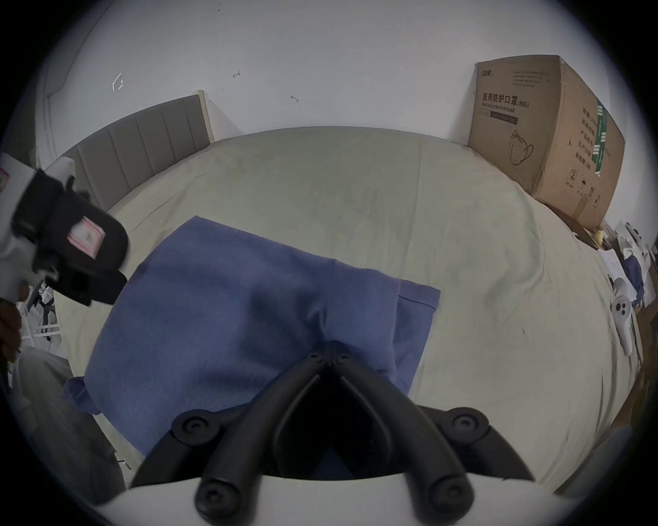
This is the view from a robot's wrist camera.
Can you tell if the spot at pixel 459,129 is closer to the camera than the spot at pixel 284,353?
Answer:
No.
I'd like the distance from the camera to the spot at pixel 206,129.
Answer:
34.4 inches.
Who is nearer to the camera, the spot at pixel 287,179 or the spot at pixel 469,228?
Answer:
The spot at pixel 469,228.
